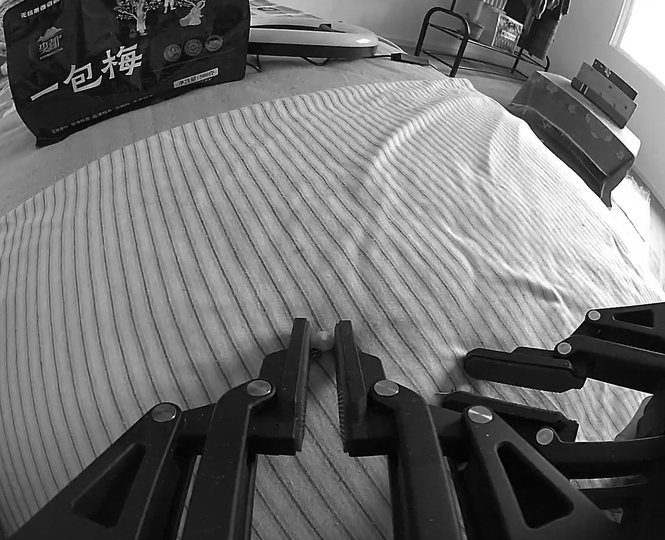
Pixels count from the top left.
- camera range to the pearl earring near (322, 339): 4.8 inches.
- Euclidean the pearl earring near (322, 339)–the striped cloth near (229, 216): 3.2 inches.
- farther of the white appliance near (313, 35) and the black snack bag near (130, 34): The white appliance.
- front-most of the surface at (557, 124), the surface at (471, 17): The surface at (557, 124).
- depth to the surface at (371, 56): 13.6 inches.
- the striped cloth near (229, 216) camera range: 6.0 inches.
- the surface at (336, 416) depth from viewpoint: 4.2 inches.
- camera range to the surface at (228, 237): 5.7 inches.
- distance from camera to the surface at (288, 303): 5.1 inches.
